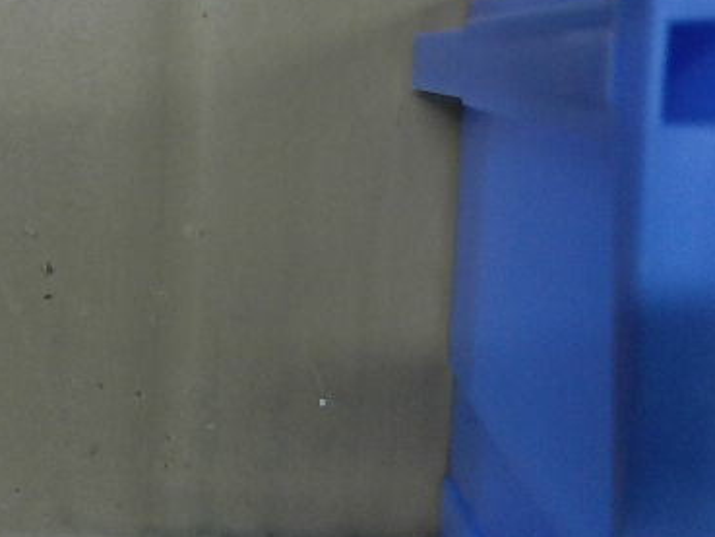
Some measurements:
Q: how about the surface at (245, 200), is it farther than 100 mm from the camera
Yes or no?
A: yes
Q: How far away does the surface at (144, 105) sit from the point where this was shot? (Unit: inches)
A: 8.5 in
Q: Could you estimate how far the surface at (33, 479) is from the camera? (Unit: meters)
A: 0.236 m
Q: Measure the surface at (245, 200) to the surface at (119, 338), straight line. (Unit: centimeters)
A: 4.9 cm
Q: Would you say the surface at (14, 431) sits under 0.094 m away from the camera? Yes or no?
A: no
